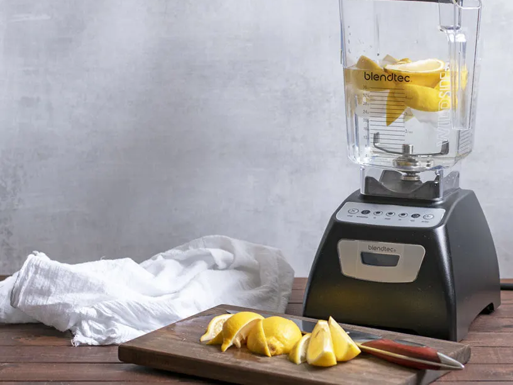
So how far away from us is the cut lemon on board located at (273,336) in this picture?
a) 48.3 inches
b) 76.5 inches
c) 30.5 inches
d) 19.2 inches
a)
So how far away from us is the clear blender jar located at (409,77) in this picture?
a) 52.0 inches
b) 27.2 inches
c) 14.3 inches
a)
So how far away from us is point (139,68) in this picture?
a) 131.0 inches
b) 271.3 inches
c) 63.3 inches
c)
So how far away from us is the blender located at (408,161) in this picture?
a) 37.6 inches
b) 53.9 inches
b)
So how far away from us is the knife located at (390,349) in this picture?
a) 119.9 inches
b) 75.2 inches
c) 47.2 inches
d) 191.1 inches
c)
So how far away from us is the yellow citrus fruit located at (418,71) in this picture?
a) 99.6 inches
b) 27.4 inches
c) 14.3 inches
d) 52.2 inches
d)
